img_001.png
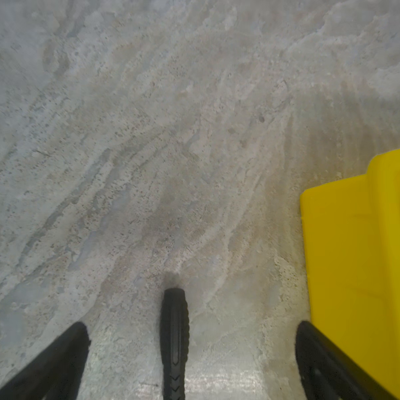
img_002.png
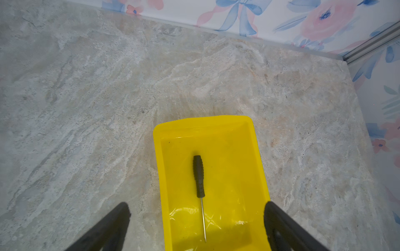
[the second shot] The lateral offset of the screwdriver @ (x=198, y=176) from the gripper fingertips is 0.2 inches right.
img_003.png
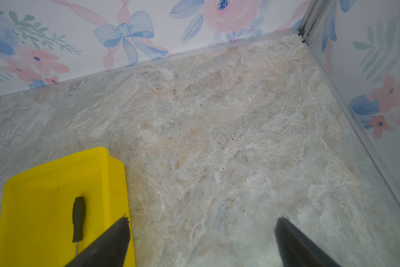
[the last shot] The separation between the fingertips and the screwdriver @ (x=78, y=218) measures 12.5 inches.
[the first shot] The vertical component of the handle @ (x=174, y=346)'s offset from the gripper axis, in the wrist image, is 2.1 inches down.
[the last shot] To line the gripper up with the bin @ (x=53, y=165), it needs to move 10.3 inches left.
